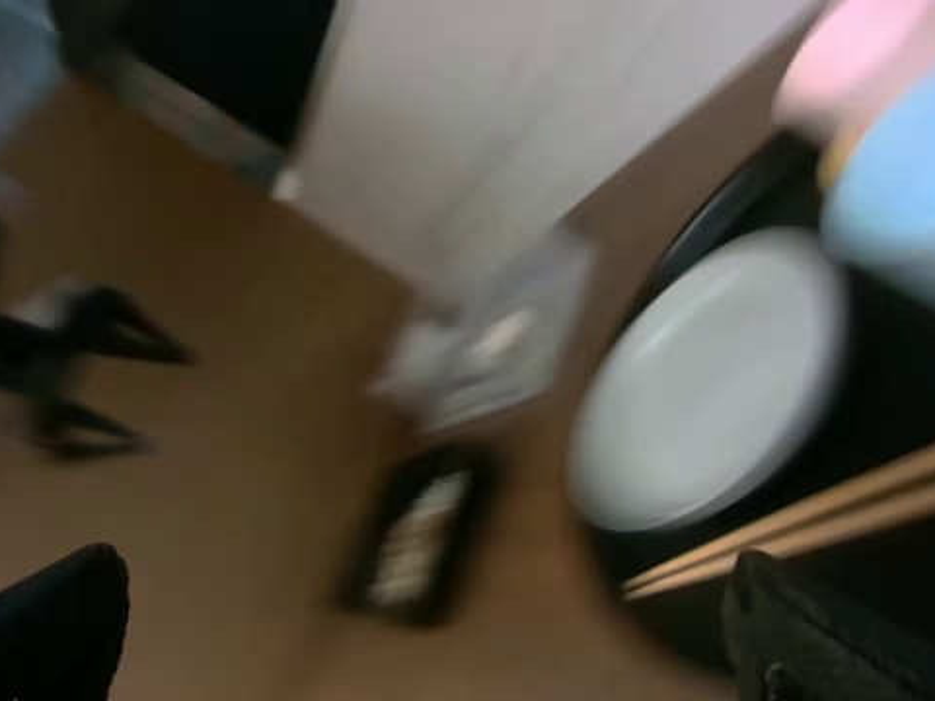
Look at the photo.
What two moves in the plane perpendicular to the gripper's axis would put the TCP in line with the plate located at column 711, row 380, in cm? 17.1 cm to the right, 10.3 cm down
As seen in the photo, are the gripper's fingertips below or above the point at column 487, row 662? above
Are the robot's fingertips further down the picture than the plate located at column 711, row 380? yes
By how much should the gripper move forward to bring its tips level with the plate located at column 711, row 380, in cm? 26.4 cm
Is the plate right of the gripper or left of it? right
